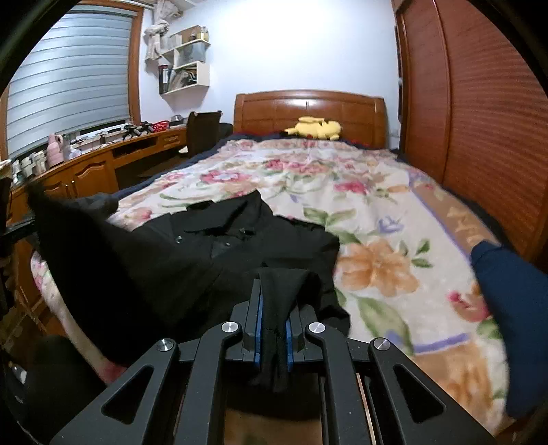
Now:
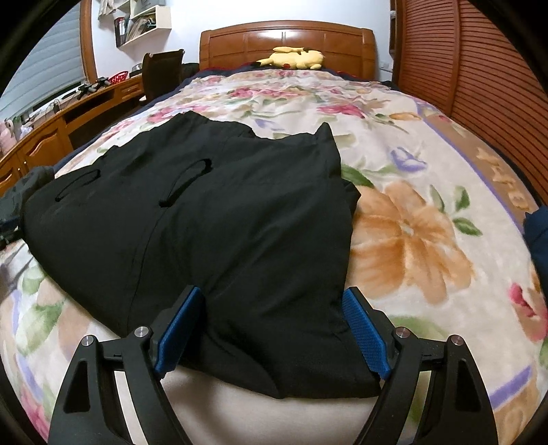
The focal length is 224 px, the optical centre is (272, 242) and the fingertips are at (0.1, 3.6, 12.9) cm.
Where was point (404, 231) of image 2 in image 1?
[374, 265]
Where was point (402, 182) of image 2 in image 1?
[381, 240]
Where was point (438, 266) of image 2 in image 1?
[392, 281]
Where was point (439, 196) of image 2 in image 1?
[405, 247]
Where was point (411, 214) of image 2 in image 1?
[382, 257]
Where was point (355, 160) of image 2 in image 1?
[353, 228]
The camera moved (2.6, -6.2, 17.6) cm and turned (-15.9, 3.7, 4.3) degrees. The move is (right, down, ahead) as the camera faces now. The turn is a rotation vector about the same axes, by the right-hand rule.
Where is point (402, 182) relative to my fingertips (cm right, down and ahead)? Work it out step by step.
Same point in image 1: (381, 240)
Lens distortion: too large to triangulate
Depth ≈ 24.5 cm
Right of the camera ≈ 16.8 cm
Down from the camera ≈ -7.7 cm
Offset = (right, down, depth) - fingertips = (16.8, -7.7, 24.5) - (0.1, 3.6, 12.9) = (16.7, -11.3, 11.6) cm
Between the fingers? no
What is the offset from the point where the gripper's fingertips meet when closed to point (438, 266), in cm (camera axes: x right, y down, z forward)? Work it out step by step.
Same point in image 1: (392, 281)
Lens distortion: too large to triangulate
Depth ≈ 15.5 cm
Right of the camera ≈ 14.5 cm
Down from the camera ≈ 2.1 cm
Offset = (right, down, depth) - fingertips = (14.5, 2.1, 15.5) - (0.1, 3.6, 12.9) = (14.4, -1.5, 2.6) cm
Between the fingers? no
